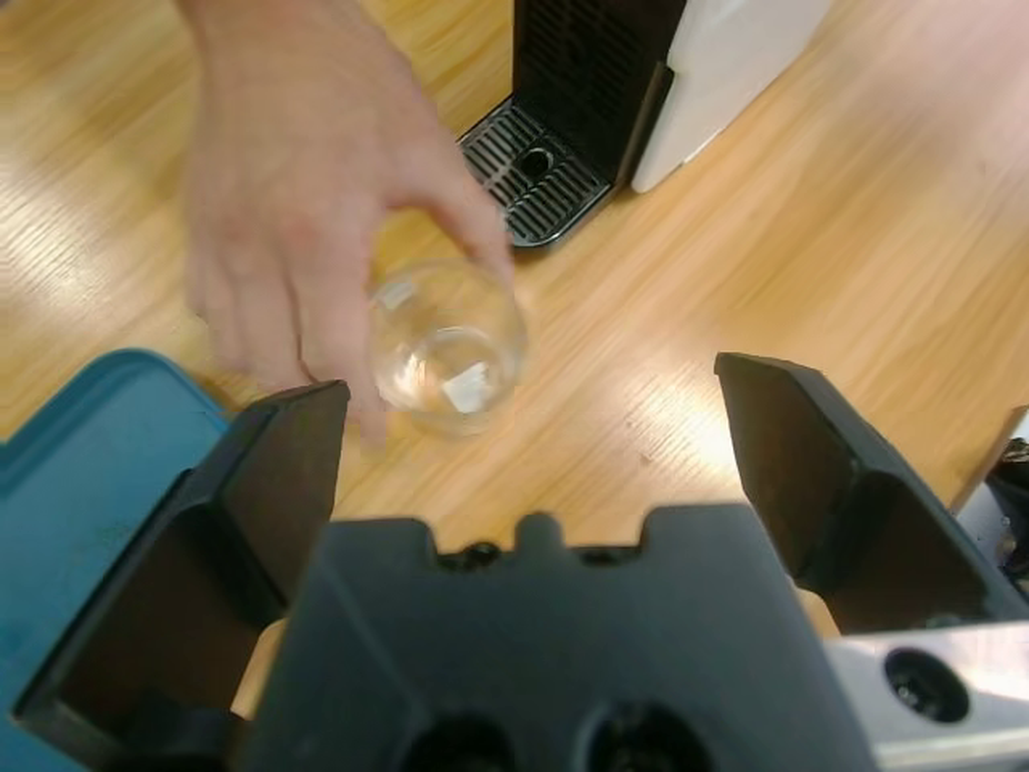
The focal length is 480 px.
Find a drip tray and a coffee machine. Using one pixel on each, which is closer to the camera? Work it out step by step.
Drip tray: pixel (544, 185), depth ≈ 28.1 cm
Coffee machine: pixel (627, 84), depth ≈ 22.2 cm
Compare the depths: 22.2 < 28.1
Closer: coffee machine
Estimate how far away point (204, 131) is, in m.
0.173
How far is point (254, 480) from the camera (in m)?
0.080
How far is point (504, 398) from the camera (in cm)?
28.4
